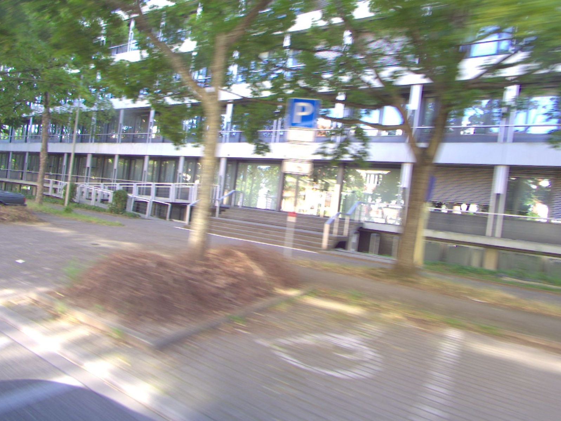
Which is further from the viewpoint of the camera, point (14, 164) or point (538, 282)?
point (14, 164)

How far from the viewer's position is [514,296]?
7.67 metres

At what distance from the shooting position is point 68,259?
701cm

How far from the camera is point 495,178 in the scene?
1444 cm

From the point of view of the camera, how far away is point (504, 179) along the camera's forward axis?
1433 cm

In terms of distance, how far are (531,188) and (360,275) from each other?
36.8 ft

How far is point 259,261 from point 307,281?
1.21 m

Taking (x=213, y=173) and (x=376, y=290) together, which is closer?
(x=213, y=173)

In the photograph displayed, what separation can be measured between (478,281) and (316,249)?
18.1ft

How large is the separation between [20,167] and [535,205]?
47.3m

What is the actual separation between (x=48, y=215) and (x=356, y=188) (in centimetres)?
1513

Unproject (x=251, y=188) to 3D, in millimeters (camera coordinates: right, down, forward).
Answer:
(-1879, -1382, 22808)

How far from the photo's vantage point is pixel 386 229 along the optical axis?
16483 mm

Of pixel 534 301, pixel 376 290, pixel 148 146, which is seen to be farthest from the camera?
pixel 148 146

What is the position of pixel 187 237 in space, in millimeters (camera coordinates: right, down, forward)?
(-3560, 993, 13185)

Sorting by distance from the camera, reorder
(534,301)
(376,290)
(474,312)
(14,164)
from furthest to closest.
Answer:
(14,164)
(534,301)
(376,290)
(474,312)

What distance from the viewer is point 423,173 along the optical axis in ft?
26.7

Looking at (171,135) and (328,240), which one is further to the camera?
(328,240)

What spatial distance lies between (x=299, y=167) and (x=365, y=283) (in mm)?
2831

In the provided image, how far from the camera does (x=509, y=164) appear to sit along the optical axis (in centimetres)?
1420

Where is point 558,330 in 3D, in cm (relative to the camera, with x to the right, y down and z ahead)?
(443, 184, 552)

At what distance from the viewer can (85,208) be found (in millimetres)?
21174

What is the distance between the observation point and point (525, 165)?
548 inches
